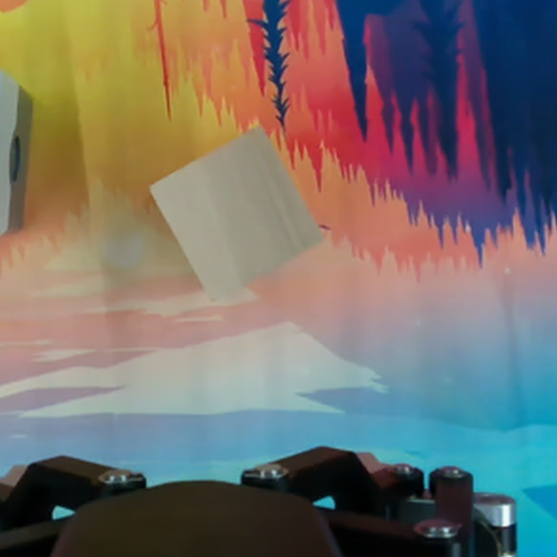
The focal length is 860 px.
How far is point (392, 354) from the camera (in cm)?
44.5
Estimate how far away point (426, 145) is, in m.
0.442
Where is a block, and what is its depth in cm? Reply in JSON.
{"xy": [232, 204], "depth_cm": 38.7}
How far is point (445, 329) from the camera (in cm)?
44.5
